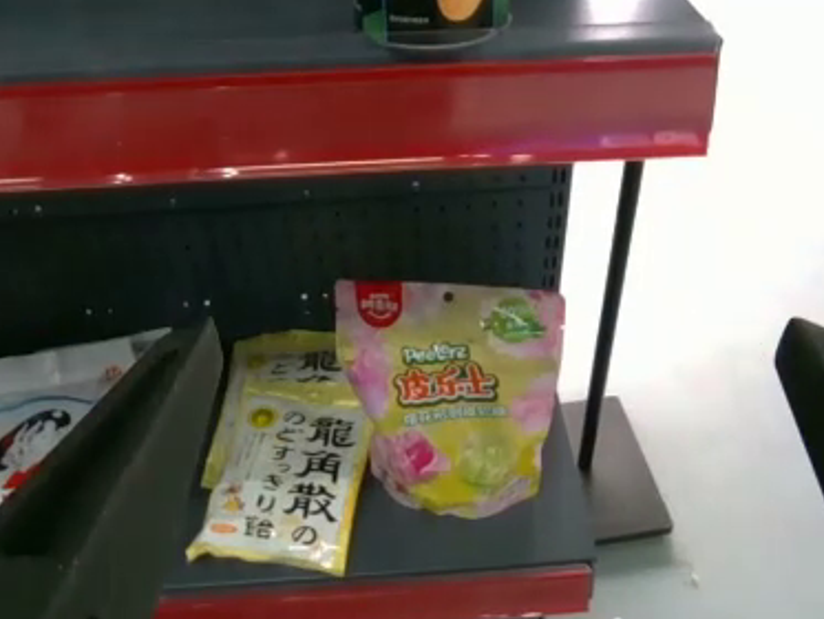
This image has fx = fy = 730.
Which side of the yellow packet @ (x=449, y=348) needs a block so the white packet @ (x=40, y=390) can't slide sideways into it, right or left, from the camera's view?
Left.
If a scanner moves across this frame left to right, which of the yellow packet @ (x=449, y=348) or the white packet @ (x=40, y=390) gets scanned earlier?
The white packet.
